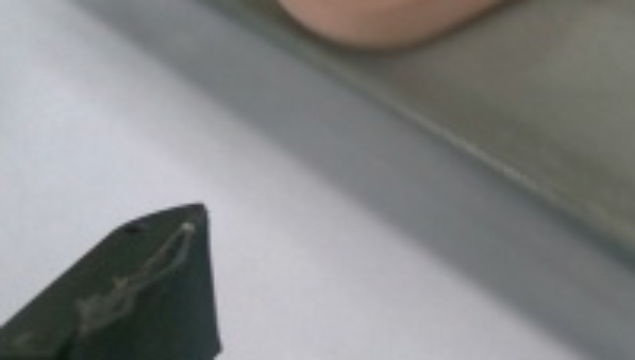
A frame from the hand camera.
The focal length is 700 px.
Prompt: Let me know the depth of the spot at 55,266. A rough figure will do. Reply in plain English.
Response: Relative to the camera, the spot at 55,266 sits at a depth of 28 cm.

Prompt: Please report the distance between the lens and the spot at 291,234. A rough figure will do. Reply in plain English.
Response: The spot at 291,234 is at a depth of 28 cm.

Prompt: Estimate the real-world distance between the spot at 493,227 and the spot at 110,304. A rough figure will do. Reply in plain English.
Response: The segment joining the spot at 493,227 and the spot at 110,304 has a length of 21 cm.

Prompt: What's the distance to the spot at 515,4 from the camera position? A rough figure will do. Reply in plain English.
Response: The z-distance from the camera to the spot at 515,4 is 35 cm.

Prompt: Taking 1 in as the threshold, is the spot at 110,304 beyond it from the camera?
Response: yes

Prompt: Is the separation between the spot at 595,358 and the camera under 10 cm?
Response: no

